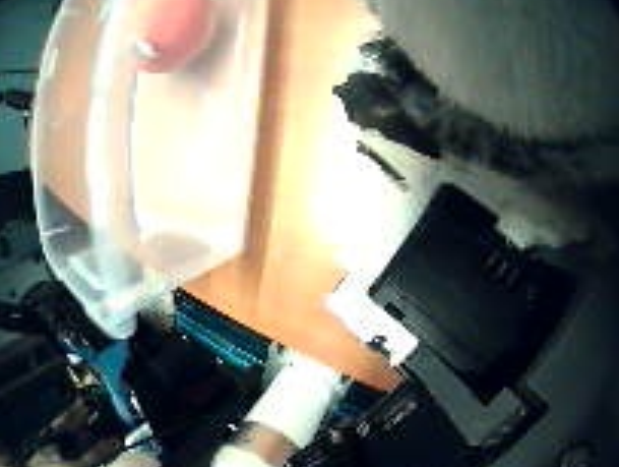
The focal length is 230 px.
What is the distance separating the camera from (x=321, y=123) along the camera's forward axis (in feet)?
0.731

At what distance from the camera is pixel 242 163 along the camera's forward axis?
0.782 ft

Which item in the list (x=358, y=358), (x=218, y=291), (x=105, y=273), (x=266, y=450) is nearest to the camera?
(x=105, y=273)

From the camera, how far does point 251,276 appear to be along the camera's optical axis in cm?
29.0

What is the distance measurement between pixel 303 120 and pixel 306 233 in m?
0.120

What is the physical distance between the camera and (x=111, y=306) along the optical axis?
0.113 meters

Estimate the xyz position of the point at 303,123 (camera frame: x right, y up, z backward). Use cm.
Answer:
(-0.4, 11.4, -22.9)

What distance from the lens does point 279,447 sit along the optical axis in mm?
190

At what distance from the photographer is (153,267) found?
0.509 feet

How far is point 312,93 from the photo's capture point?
0.219 metres

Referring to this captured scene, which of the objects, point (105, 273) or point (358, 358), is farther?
point (358, 358)

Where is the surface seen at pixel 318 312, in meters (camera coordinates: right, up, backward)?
(0.012, -0.094, -0.264)

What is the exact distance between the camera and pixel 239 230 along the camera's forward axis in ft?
0.871

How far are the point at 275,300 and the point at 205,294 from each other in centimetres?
13.1

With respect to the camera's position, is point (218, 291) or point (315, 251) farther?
point (218, 291)

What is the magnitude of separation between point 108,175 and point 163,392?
599mm

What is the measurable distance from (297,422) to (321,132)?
1.104 ft

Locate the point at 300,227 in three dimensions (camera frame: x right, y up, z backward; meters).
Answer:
(-0.010, 0.007, -0.253)

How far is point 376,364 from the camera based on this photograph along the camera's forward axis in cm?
24.8

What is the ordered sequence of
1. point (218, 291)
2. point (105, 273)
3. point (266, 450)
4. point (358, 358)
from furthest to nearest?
1. point (218, 291)
2. point (358, 358)
3. point (266, 450)
4. point (105, 273)

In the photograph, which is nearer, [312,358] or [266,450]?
[266,450]

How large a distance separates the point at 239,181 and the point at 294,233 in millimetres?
84

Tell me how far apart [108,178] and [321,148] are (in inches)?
7.37
